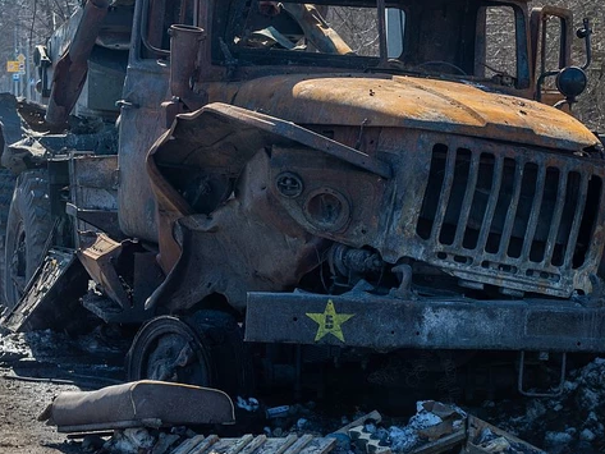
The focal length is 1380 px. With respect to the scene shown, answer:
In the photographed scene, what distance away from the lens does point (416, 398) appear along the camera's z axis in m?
6.84

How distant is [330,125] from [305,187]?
1.05 ft

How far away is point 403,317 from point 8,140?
6.47m

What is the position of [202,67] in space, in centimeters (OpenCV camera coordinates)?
(-51, -82, 713)

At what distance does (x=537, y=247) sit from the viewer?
610cm

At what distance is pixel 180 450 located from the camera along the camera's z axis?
19.2 ft

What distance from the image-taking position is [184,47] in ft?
22.9

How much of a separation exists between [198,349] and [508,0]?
9.03 ft

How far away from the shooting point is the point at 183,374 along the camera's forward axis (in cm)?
669

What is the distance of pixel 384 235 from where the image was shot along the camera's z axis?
5925 mm

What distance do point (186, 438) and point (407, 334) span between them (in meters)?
1.10

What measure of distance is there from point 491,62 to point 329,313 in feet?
8.90

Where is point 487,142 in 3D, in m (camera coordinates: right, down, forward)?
(0.80, -0.36, 5.90)

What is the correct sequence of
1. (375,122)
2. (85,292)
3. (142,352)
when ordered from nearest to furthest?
1. (375,122)
2. (142,352)
3. (85,292)

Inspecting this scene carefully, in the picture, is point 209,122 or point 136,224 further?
point 136,224

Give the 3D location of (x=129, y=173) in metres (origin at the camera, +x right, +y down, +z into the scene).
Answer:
(-0.95, -0.30, 7.69)

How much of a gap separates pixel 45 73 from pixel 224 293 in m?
4.84

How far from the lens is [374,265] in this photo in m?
6.07

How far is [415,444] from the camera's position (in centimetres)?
568

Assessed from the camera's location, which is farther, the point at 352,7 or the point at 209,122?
the point at 352,7

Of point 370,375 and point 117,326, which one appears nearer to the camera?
point 370,375

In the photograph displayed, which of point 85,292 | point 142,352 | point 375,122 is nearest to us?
point 375,122

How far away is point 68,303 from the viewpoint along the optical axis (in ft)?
29.6
